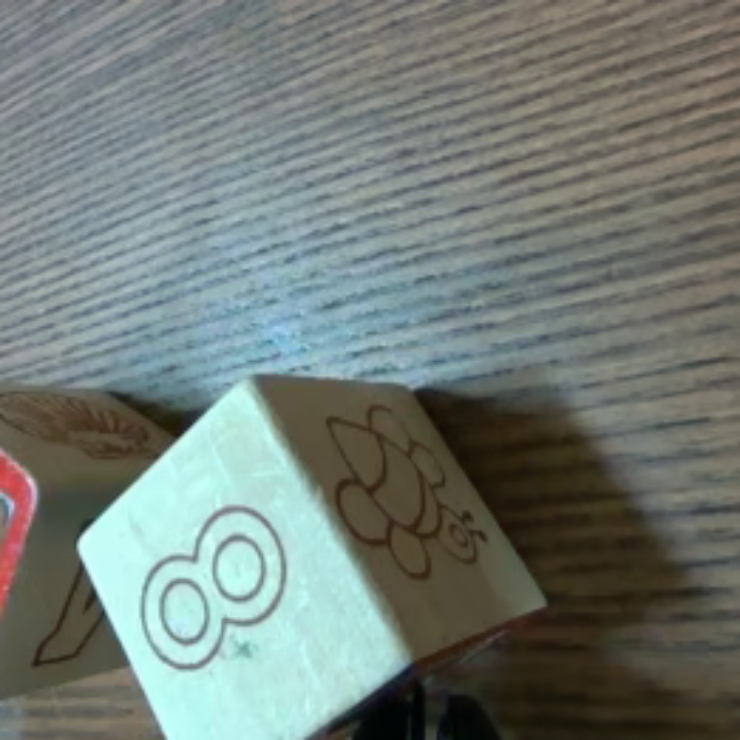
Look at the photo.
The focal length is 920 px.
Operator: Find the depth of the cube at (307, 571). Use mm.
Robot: Roughly 81 mm.
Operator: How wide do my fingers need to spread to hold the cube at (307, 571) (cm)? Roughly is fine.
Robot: Roughly 4 cm.
